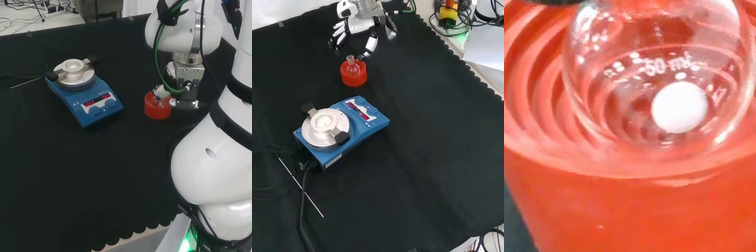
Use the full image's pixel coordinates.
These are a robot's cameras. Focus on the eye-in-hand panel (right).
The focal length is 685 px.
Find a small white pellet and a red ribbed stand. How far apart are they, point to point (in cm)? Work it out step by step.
Small white pellet: at (679, 106), depth ≈ 15.6 cm
Red ribbed stand: at (664, 196), depth ≈ 14.5 cm
Gap in the image plane ≈ 2.1 cm
Depth gap = 15.6 - 14.5 = 1.1 cm
Distance = √(gap in the image plane² + depth gap²) = √(2.1² + 1.1²) = 2.4 cm
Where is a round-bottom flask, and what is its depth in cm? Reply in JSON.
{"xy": [661, 61], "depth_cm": 15.6}
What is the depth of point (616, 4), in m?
0.154
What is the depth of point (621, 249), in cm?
16.1
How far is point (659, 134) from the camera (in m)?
0.160
